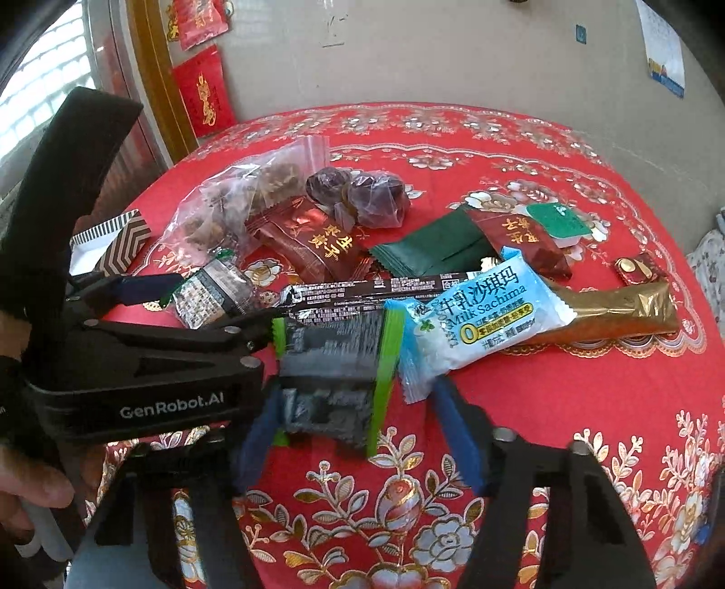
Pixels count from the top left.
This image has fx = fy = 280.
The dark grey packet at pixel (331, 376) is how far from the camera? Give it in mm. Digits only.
106
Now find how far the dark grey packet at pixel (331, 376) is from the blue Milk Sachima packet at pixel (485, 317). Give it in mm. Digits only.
68
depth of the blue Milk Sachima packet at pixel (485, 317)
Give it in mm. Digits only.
109
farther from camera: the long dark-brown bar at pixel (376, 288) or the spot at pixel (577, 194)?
spot at pixel (577, 194)
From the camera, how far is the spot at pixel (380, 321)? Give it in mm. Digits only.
106
